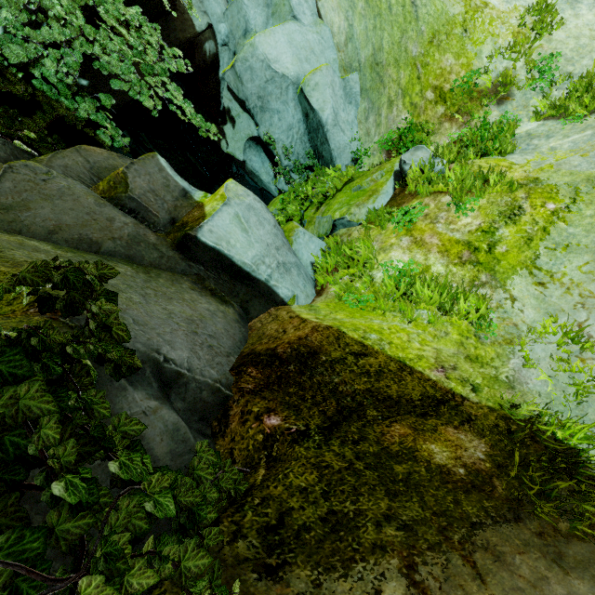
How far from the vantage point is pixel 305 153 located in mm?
10453

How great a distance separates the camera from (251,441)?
2.28 metres

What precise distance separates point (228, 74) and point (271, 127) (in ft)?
6.62

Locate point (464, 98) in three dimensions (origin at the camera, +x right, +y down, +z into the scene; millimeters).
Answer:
(4176, -4991, 7445)

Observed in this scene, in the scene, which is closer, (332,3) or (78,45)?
(78,45)

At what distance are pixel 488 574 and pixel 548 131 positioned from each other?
7917 millimetres

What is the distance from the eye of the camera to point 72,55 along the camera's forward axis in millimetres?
5195

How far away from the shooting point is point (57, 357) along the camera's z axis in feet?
4.73

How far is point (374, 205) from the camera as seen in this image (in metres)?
6.35

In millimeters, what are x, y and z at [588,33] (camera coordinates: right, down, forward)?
(6435, -5838, 6590)

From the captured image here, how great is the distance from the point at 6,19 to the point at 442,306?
8163 mm

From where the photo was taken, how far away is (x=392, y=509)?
2023 millimetres

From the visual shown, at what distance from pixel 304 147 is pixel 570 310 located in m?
8.97

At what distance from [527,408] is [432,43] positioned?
9.20 m

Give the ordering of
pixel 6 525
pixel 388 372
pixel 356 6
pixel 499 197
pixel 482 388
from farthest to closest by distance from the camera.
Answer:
pixel 356 6 → pixel 499 197 → pixel 482 388 → pixel 388 372 → pixel 6 525

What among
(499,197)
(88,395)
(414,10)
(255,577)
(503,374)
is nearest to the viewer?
(88,395)

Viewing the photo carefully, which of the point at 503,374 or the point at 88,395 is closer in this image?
the point at 88,395

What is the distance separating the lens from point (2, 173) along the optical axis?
312 centimetres

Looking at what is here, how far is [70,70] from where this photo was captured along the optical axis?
17.1 ft

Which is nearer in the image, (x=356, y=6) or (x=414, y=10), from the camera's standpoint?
(x=414, y=10)

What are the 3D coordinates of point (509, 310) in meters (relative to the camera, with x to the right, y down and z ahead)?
(3.03, 0.19, 4.27)

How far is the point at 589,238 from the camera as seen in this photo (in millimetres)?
4297

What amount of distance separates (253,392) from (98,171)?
478 cm
